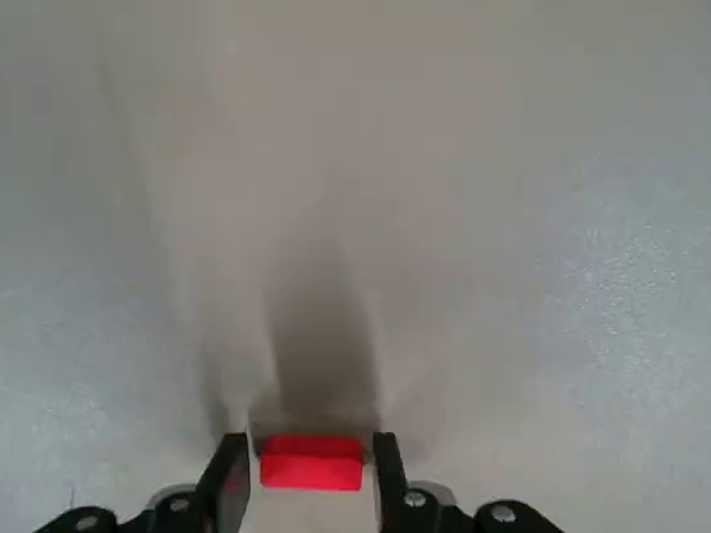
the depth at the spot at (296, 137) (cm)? Approx. 14.3 centimeters
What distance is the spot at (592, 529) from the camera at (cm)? Approx. 16.5 centimeters
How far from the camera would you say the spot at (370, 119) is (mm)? Approx. 142 millimeters
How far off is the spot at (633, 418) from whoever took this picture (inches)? Approx. 6.2 inches
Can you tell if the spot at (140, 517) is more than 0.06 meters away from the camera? Yes
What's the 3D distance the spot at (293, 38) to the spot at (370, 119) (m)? Approx. 0.030 meters
